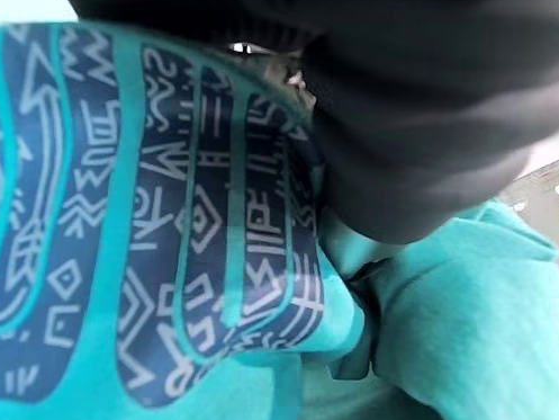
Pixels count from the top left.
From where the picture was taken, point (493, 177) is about 3 inches away.
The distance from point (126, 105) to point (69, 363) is 2 inches.
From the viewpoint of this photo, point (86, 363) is 3 inches away.
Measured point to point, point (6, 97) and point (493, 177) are 4 inches apart.
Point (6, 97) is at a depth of 3 inches.
